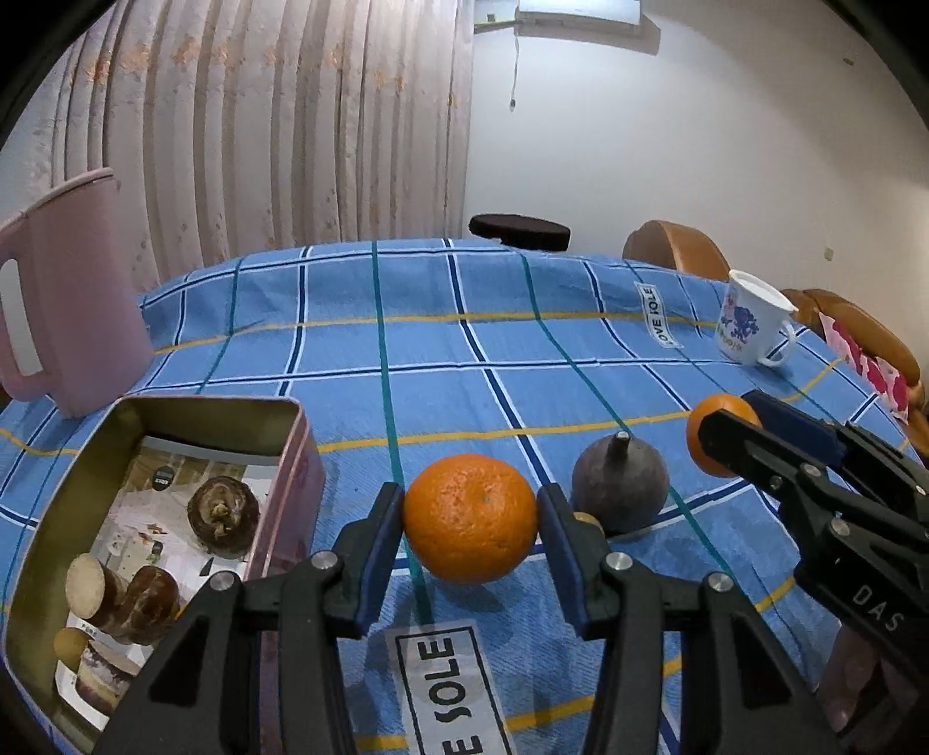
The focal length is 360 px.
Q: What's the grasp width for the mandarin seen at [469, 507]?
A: ~4.3 centimetres.
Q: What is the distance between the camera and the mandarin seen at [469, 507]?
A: ~10.5 centimetres.
